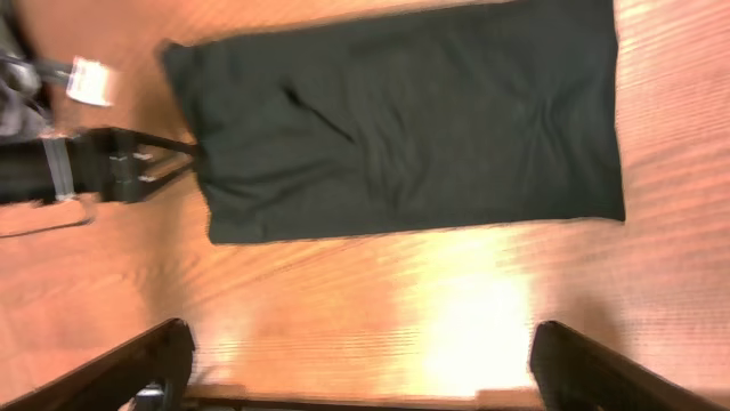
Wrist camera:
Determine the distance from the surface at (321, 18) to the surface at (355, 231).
roughly 205mm
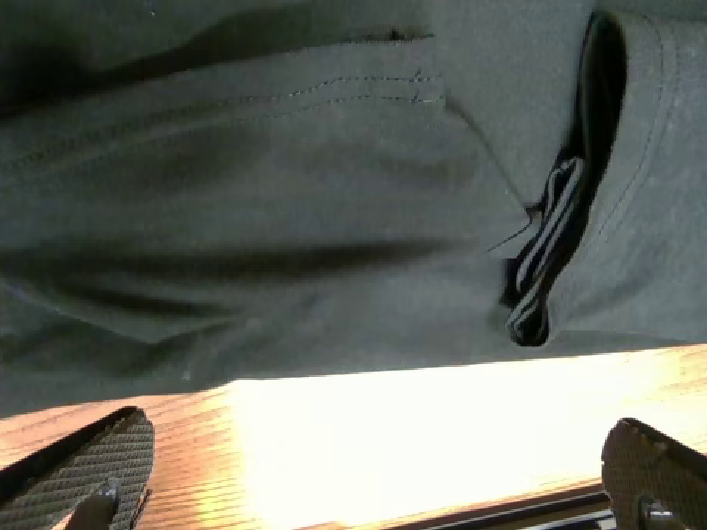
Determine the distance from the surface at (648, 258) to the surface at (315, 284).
roughly 151mm
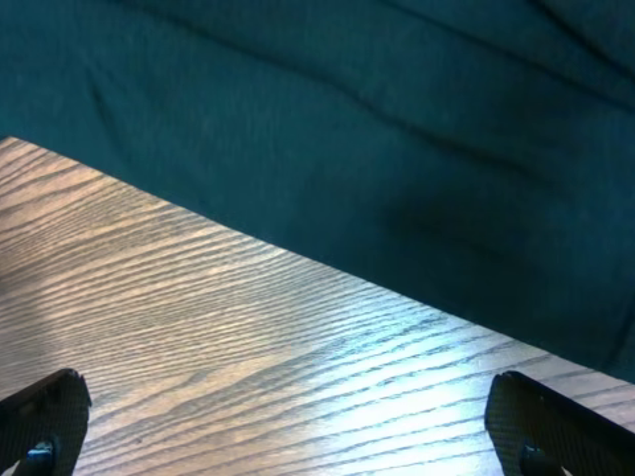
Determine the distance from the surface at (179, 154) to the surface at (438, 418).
roughly 176mm
